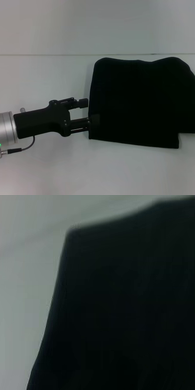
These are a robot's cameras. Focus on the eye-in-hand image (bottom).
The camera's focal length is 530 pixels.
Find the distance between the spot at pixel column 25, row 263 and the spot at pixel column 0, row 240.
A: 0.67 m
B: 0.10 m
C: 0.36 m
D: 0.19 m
B
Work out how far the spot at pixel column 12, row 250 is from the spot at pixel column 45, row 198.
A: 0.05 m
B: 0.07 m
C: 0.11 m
B
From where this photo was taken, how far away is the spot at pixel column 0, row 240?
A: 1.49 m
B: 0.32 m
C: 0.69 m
C
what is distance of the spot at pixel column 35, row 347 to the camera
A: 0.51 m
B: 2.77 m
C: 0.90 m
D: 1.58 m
A
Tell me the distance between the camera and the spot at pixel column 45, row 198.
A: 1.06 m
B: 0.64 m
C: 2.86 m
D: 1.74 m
B
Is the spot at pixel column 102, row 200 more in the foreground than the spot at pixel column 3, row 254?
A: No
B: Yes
B
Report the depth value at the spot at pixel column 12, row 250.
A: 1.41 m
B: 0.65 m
B
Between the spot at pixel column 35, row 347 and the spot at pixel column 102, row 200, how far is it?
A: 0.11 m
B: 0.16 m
B
